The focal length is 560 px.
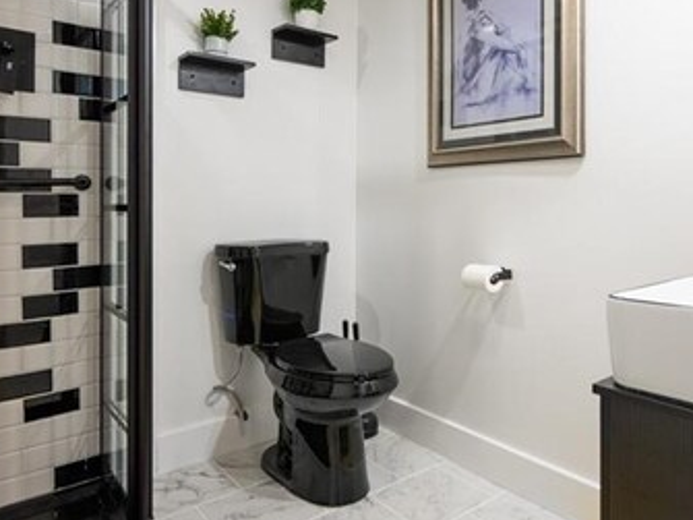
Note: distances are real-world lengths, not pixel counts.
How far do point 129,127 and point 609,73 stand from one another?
1.37 metres

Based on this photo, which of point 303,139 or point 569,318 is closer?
point 569,318

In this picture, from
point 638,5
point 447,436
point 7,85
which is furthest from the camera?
point 447,436

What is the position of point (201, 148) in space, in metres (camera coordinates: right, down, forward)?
(-0.54, -0.43, 2.21)

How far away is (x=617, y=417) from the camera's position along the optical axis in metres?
0.98

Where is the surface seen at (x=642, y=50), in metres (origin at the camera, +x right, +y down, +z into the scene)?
(0.85, -0.60, 1.49)

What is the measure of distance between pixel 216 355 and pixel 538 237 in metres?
1.32

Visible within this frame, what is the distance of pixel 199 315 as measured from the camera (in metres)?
2.25

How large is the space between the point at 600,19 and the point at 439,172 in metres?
0.82

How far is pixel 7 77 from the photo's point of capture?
1814 mm

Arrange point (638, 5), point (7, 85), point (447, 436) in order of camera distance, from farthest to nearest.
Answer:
point (447, 436)
point (7, 85)
point (638, 5)

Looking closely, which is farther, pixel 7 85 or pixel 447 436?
pixel 447 436

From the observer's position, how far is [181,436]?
2238 mm

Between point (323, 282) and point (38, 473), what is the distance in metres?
1.13

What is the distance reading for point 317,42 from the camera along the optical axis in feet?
7.97

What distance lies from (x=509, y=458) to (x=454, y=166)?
108 cm

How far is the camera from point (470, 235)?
2070mm

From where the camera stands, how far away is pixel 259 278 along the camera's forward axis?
2.11 m

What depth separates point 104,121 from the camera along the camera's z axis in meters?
1.96

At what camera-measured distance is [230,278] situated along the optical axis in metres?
2.13

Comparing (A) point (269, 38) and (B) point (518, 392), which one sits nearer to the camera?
(B) point (518, 392)

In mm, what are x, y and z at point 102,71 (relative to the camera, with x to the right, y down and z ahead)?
(-796, -633, 1942)

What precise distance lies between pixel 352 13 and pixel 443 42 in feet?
2.06
